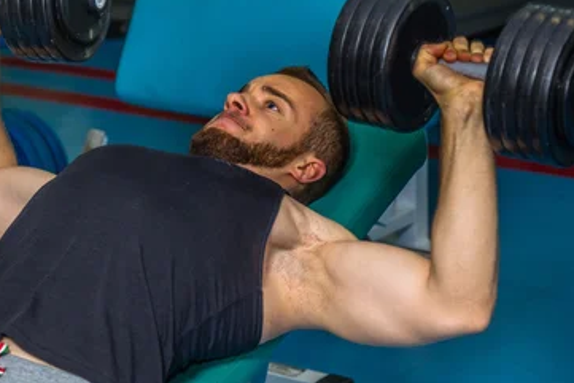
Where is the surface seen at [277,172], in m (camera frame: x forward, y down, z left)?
(2.02, -0.03, 0.01)

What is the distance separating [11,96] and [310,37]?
8.77 feet

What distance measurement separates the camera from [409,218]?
3.20m

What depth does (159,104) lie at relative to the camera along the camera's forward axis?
2529 millimetres

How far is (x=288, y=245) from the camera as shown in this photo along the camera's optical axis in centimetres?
186

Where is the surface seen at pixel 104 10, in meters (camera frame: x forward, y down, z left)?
(2.13, -0.30, 0.30)

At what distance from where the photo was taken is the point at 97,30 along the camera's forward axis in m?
2.14

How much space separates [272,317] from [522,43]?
54 cm

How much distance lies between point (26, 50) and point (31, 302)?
516mm

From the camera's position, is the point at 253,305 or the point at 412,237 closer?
the point at 253,305

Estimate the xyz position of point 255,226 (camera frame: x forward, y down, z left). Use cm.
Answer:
(183, 5, 4)

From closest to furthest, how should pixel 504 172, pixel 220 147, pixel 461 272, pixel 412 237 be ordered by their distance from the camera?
pixel 461 272 < pixel 220 147 < pixel 412 237 < pixel 504 172

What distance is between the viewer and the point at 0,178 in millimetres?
2094

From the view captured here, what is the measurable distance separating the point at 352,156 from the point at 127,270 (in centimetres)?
66

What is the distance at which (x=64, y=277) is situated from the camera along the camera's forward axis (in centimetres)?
172

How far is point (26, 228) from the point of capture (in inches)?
71.0

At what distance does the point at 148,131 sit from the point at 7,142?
2131 millimetres

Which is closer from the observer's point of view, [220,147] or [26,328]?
[26,328]

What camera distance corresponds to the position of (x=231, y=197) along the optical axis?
72.6 inches

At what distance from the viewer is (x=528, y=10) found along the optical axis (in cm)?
163

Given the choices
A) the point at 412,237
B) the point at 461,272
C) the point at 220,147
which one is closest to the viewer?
the point at 461,272

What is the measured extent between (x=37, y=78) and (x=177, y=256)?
135 inches

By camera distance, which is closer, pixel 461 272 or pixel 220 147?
pixel 461 272
